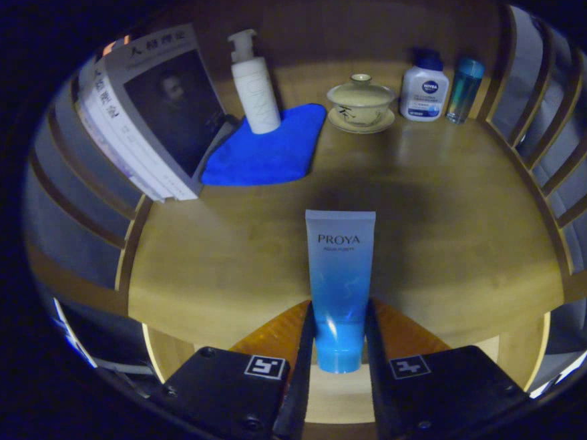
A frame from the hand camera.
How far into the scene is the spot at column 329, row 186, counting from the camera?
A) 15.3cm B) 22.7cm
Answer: B) 22.7cm
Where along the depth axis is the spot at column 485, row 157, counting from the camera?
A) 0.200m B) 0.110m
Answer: A) 0.200m
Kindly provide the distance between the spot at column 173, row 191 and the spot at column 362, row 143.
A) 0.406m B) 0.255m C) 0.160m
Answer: B) 0.255m
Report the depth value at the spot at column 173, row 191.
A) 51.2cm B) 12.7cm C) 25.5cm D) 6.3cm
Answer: C) 25.5cm
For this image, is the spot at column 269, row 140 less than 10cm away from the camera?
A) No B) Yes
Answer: A) No
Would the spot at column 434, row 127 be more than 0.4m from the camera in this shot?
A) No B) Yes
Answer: A) No
